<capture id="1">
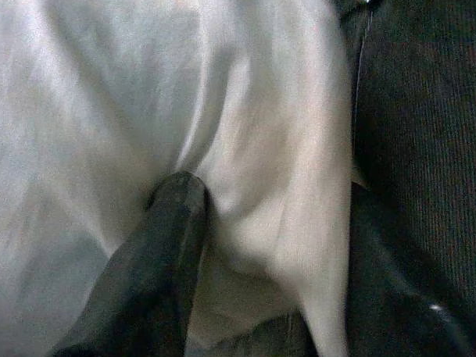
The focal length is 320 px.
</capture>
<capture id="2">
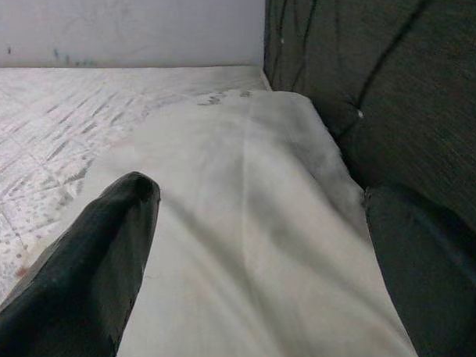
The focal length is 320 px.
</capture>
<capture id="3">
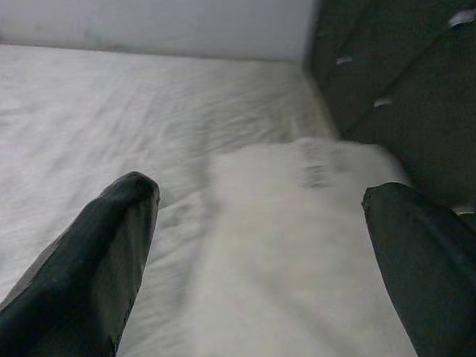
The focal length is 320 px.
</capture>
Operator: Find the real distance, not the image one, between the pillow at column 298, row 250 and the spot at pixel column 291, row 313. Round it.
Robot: 3 inches
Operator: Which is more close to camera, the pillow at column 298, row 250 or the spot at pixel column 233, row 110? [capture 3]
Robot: the pillow at column 298, row 250
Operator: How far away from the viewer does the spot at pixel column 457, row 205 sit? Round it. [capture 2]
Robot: 8 inches
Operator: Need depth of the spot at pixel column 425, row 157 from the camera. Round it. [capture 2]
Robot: 9 inches
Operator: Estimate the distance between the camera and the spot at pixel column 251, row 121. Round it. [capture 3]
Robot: 35 inches
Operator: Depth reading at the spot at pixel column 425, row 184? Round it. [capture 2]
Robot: 9 inches
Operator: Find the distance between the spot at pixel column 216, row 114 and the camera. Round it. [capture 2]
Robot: 16 inches
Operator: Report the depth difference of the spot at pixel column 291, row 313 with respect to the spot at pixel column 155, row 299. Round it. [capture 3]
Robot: -7 inches
